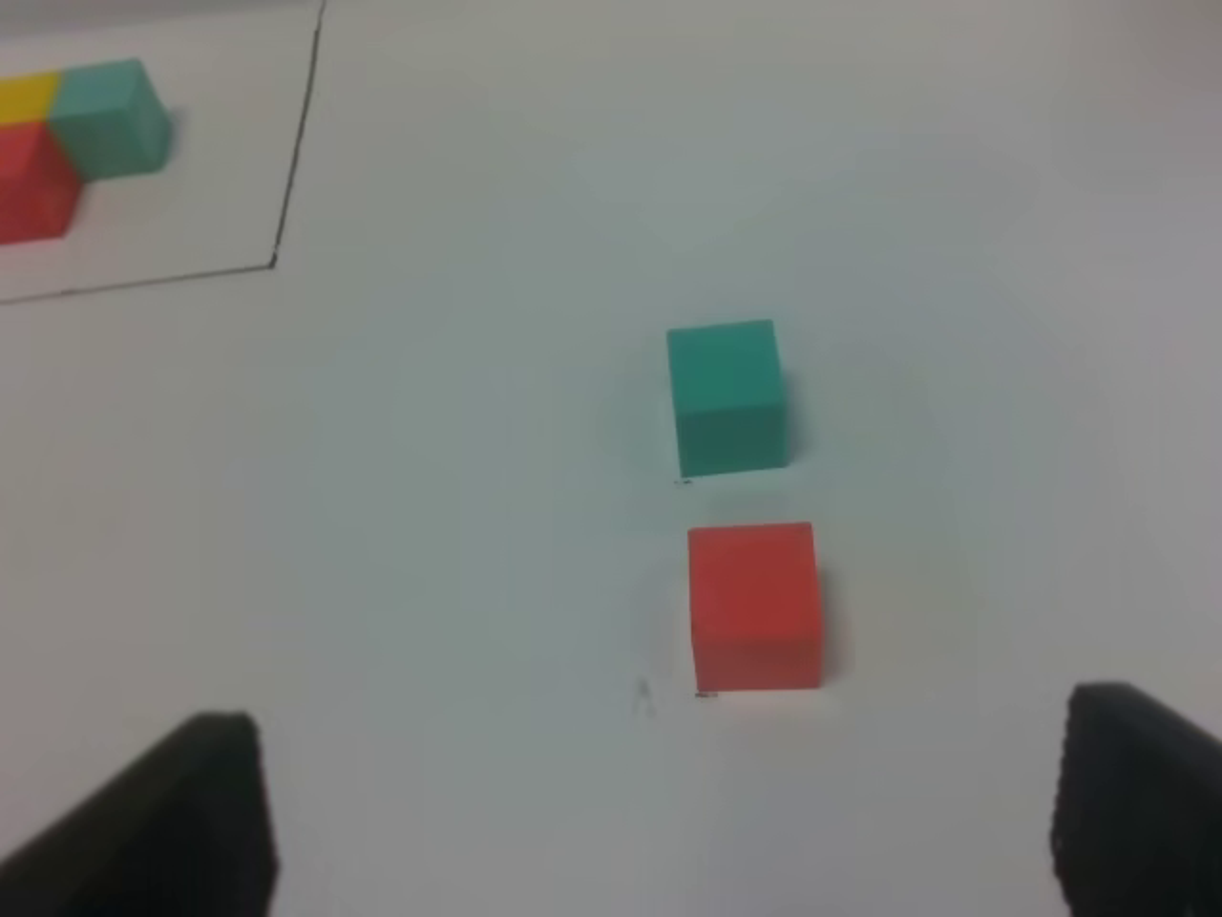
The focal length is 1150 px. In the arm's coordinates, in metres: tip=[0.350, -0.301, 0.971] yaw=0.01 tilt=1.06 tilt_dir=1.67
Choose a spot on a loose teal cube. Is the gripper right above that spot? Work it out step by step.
Loose teal cube: at (726, 396)
Spot straight below the gripper: below the image
Error right in the image ≈ 0.009 m
Error up in the image ≈ 0.213 m
Image right, in the arm's axes = (cos(yaw), sin(yaw)) = (cos(0.01), sin(0.01)) = (1.000, 0.010)
Image up, in the arm's axes = (-sin(yaw), cos(yaw)) = (-0.010, 1.000)
Move = error right * image right + error up * image up = 0.009 * (1.000, 0.010) + 0.213 * (-0.010, 1.000) = (0.007, 0.213) m
New position = tip + move = (0.350, -0.301) + (0.007, 0.213) = (0.357, -0.088) m
Length of the move = sqrt(0.007^2 + 0.213^2) = 0.213 m
Lined up (within 0.02 m)? 0.213 >= 0.02, so no
